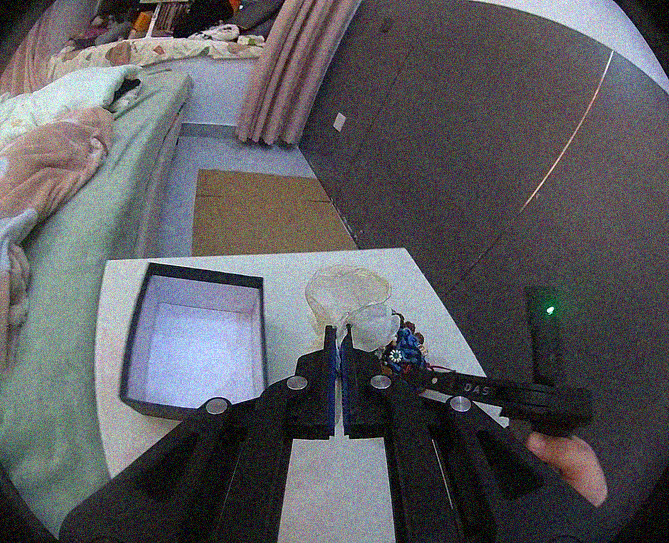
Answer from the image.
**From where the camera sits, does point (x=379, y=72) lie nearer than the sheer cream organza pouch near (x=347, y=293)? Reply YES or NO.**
NO

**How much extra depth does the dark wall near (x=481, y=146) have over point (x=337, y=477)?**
Roughly 43.5 cm.

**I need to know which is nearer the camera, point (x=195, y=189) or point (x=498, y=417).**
It's point (x=498, y=417).

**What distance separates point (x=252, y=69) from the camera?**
I'd say 114.0 cm.

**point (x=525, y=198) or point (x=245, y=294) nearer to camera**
Point (x=245, y=294) is in front.

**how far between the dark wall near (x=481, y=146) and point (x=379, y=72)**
Looks like 66.9 cm.

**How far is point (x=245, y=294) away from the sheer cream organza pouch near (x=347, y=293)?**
Looks like 12.5 cm.

